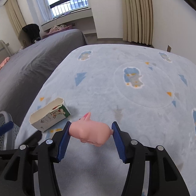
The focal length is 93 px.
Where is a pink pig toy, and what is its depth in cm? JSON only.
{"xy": [91, 133], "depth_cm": 9.9}
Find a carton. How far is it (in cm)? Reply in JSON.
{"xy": [50, 117], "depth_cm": 16.6}
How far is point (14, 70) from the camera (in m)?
0.430
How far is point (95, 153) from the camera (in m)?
0.140
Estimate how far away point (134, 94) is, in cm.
19.2
